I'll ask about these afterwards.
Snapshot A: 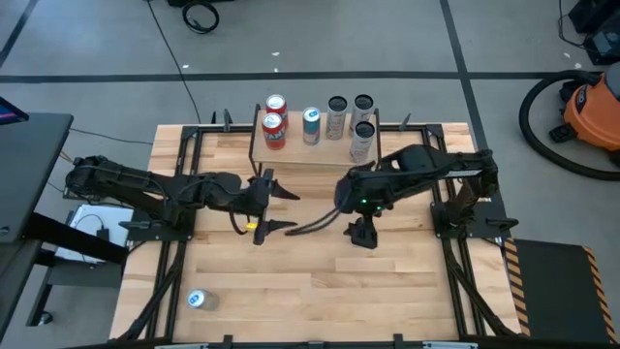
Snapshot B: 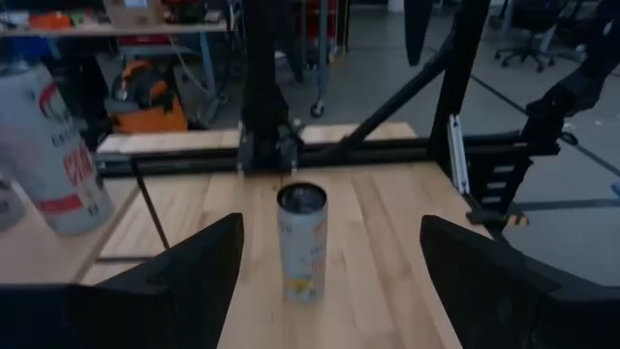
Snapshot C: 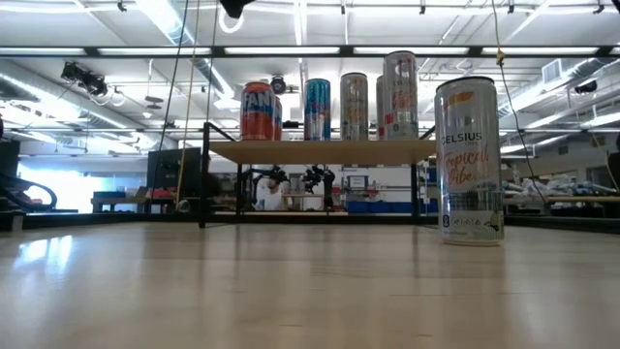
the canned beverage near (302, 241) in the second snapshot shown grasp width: 5.2 centimeters
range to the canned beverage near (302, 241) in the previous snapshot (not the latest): 33.6 centimeters
